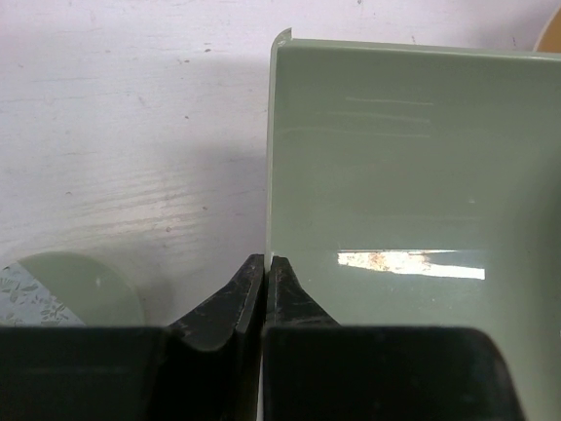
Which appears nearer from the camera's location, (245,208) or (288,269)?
(288,269)

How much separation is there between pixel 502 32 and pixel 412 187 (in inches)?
8.87

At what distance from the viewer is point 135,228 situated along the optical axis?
0.700 feet

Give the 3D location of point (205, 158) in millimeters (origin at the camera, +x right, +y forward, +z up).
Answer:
(-45, 230, 31)

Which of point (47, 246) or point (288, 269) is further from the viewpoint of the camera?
point (47, 246)

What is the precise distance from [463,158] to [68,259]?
199mm

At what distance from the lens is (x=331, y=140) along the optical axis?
0.619 ft

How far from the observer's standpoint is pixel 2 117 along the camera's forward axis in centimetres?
19.6

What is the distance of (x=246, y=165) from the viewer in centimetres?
23.9

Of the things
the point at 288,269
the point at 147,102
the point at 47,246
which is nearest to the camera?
the point at 288,269

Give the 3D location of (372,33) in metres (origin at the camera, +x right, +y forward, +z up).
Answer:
(0.067, 0.281, 0.129)

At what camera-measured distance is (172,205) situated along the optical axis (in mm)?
221

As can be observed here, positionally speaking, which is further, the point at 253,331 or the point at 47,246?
the point at 47,246

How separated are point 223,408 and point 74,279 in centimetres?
14.5

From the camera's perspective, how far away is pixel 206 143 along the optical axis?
0.760ft

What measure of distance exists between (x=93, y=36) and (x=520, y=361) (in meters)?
0.299

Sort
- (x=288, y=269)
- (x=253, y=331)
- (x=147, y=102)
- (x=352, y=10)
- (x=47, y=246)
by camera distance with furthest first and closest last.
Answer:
1. (x=352, y=10)
2. (x=147, y=102)
3. (x=47, y=246)
4. (x=288, y=269)
5. (x=253, y=331)

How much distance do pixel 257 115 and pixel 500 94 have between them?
5.31 inches

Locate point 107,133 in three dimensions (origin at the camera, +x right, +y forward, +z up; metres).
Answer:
(-0.096, 0.213, 0.042)

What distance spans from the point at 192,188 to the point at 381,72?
0.121m

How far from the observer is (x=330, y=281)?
0.201 metres

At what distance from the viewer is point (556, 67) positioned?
0.171m

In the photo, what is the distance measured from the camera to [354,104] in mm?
181
